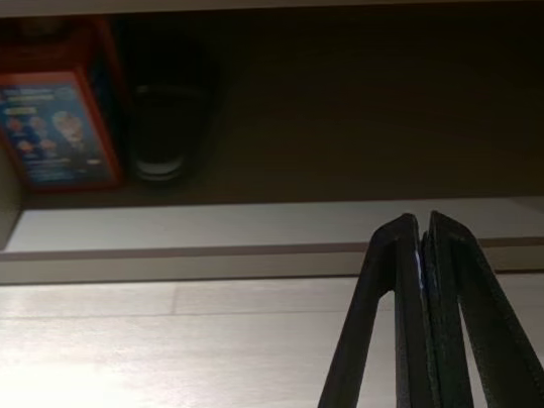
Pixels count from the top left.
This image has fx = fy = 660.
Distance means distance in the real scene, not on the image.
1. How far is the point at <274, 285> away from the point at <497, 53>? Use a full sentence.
As the crow flies, the point at <274, 285> to the point at <497, 53> is 20.9 inches.
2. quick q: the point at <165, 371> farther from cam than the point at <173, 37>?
No
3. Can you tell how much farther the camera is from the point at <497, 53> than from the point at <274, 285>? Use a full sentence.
From the viewpoint, the point at <497, 53> is farther than the point at <274, 285> by approximately 6.1 inches.
